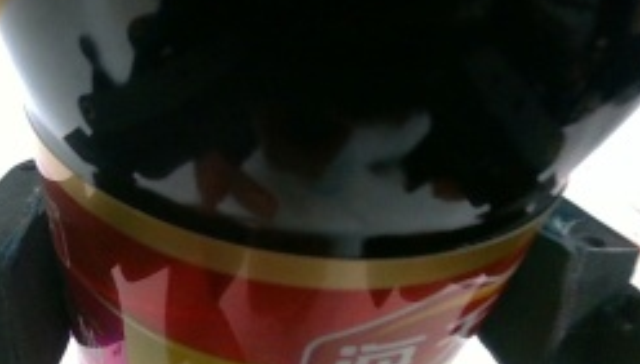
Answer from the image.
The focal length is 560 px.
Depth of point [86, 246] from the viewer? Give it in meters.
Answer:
It's about 0.061 m away.
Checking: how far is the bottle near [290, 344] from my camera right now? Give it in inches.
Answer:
The camera is 2.5 in from the bottle near [290, 344].
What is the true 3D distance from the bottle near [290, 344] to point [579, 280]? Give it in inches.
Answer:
Approximately 1.7 in.
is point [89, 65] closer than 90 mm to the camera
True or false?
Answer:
true
